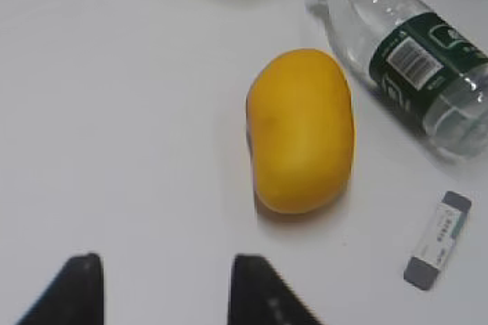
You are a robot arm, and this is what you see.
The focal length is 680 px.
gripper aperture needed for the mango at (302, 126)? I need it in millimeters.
Probably around 61 millimeters.

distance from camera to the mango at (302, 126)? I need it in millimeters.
That's 391 millimeters.

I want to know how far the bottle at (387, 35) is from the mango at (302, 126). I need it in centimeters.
That's roughly 10.5 centimeters.

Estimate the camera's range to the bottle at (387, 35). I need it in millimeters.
445 millimeters or so.

